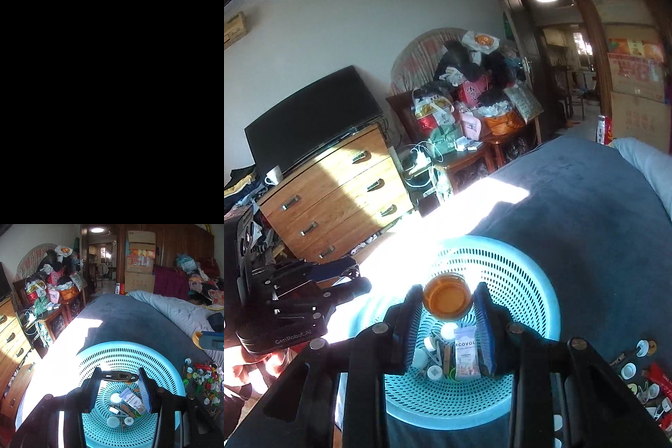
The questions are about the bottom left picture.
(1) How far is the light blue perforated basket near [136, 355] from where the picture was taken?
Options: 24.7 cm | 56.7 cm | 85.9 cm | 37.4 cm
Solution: 37.4 cm
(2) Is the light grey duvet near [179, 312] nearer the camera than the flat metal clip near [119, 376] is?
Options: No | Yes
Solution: No
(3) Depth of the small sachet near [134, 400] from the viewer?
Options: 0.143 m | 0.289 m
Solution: 0.289 m
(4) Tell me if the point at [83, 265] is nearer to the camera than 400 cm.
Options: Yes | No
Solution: Yes
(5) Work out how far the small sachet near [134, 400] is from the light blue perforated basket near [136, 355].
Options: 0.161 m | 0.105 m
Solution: 0.161 m
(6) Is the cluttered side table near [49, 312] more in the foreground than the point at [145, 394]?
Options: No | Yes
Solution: No
